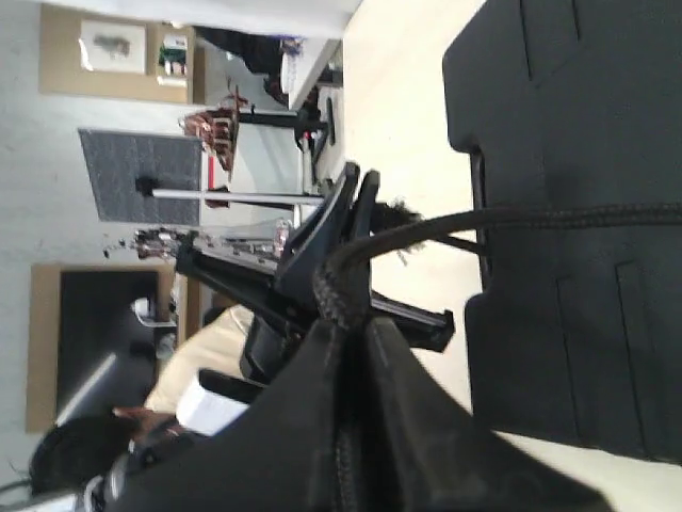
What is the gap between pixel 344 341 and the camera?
104 mm

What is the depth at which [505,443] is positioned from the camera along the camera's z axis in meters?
0.069

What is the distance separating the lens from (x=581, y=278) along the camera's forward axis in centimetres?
25.3

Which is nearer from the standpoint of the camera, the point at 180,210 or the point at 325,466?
the point at 325,466

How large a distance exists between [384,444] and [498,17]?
1.000 feet

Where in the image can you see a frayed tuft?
(401, 212)

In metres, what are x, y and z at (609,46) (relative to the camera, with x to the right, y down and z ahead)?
(0.120, -0.084, 0.237)

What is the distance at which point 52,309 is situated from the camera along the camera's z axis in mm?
4304

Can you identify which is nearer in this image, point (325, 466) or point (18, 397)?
point (325, 466)

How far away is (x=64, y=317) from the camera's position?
4.315 metres

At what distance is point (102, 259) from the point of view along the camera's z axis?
445.6 centimetres

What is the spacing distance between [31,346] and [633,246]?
4880 mm

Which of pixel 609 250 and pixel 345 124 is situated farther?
pixel 345 124

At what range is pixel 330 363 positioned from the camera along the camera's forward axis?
9.3cm

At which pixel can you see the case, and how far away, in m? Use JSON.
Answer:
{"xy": [575, 128], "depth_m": 0.255}

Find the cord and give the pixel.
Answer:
(512, 219)

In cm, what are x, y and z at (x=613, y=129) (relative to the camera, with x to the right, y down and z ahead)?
(12.1, -4.7, 23.4)

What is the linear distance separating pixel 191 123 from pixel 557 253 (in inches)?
154.87

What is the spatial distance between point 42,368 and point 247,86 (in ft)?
9.479

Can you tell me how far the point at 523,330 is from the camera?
295 millimetres
